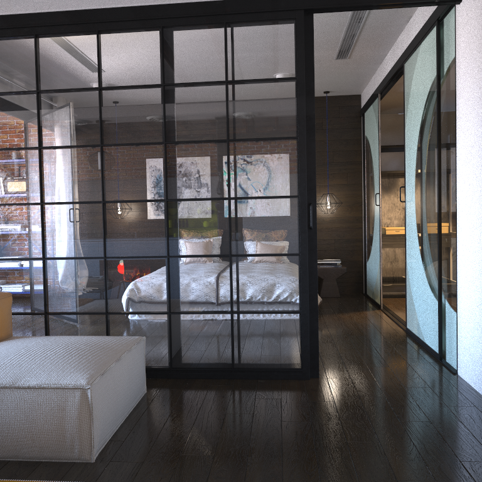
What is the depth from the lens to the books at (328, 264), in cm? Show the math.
Opposite edges: (317, 264), (341, 264)
Physical span parallel to the image plane ≈ 31.8 cm
Span in pixels = 341 - 317 = 24 px
Focal length ≈ 560 px
Distance = focal length * physical span / span in pixels = 560 * 31.8 / 24 = 742.0 cm
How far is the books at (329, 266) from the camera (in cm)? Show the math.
Opposite edges: (317, 266), (342, 266)
Physical span parallel to the image plane ≈ 33.2 cm
Span in pixels = 342 - 317 = 25 px
Distance = focal length * physical span / span in pixels = 560 * 33.2 / 25 = 743.7 cm
